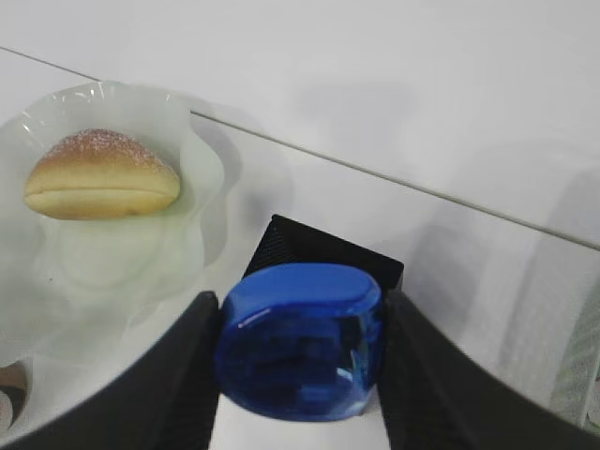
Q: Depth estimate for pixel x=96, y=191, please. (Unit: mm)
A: Maybe 331 millimeters.
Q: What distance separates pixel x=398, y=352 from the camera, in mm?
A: Its depth is about 94 millimeters.
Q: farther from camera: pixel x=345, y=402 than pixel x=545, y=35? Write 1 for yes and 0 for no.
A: 0
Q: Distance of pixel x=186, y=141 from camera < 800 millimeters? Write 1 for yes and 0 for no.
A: 1
